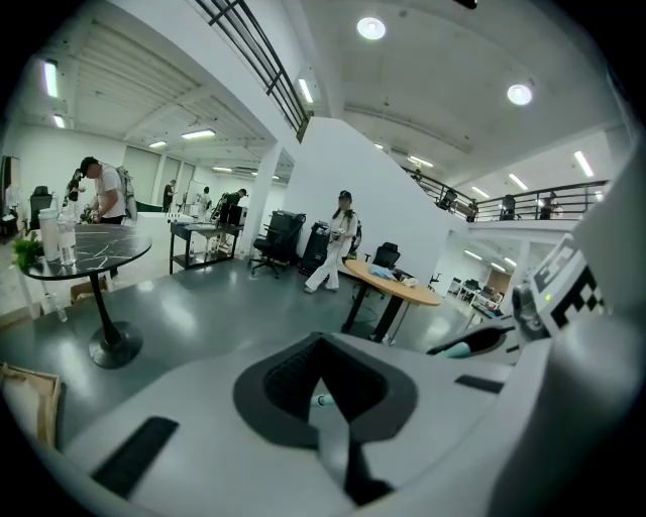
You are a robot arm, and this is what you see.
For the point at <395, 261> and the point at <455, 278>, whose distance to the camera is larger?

the point at <455, 278>

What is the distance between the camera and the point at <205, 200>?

approx. 391 centimetres

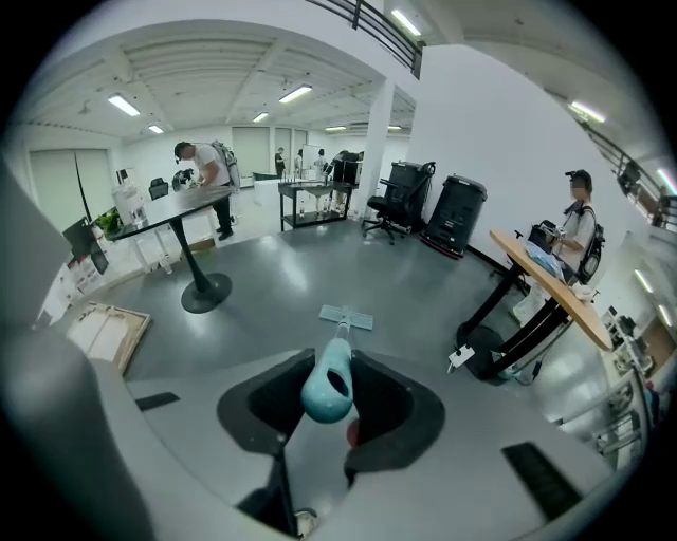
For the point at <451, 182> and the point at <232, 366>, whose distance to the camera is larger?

the point at <451, 182>

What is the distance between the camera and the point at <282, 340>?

approx. 86 centimetres

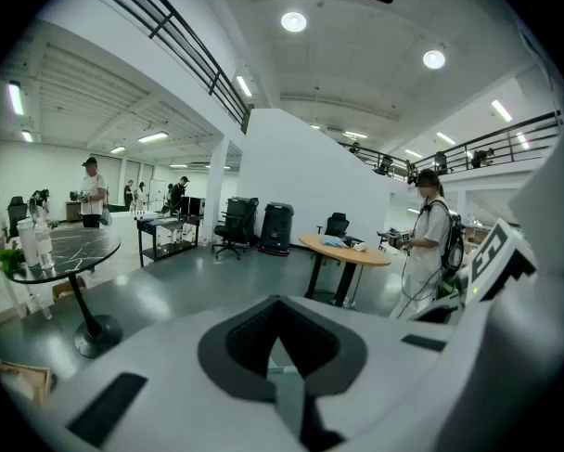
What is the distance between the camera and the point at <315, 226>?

approx. 351 centimetres

